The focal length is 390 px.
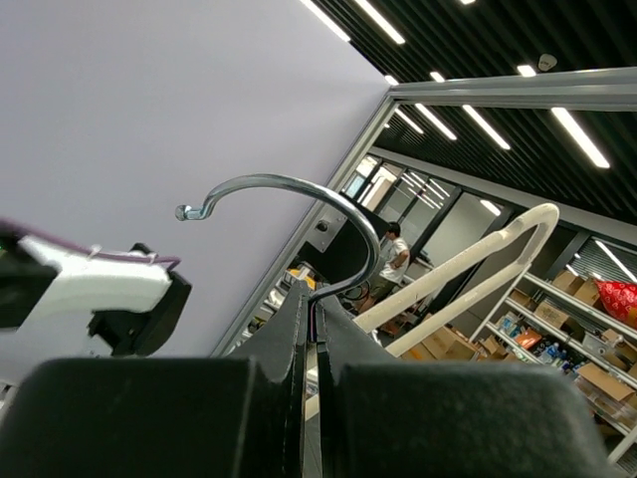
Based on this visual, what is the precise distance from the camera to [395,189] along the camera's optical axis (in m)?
5.84

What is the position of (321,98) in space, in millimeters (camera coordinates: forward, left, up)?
(792, -4, 296)

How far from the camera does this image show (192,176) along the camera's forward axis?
0.77 m

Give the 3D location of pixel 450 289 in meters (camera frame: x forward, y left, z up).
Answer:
(5.220, -1.758, -0.628)

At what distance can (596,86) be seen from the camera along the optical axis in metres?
0.51

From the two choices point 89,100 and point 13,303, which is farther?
point 89,100

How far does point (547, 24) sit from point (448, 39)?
2.729 feet

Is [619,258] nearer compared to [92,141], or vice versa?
[92,141]

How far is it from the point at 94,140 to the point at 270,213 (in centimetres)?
35.9

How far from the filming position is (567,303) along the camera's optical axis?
405.5 centimetres

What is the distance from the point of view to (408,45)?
336.6cm

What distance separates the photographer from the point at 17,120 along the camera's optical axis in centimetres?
65.7

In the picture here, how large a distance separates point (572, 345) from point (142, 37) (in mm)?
4405

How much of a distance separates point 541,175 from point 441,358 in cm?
235.7

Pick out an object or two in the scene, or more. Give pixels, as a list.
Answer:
- cream hanger [468,257]

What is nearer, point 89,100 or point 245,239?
point 89,100

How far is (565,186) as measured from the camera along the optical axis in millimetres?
4153

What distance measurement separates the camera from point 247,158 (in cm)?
79.2
